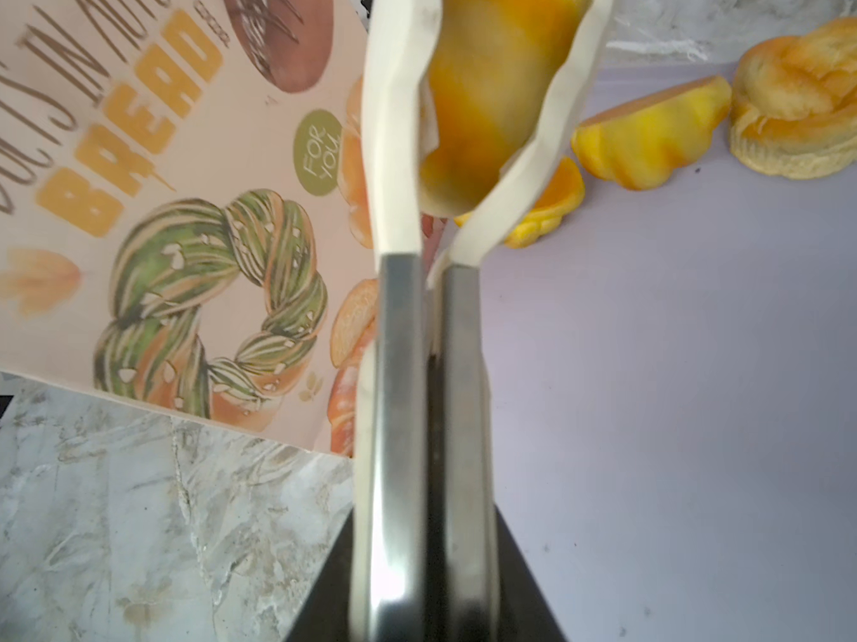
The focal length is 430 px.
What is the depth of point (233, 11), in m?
0.16
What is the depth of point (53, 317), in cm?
13.5
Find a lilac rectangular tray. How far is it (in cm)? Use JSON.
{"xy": [735, 346], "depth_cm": 23.4}
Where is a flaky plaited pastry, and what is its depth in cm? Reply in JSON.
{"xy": [828, 87], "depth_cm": 23.2}
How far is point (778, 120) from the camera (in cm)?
24.1
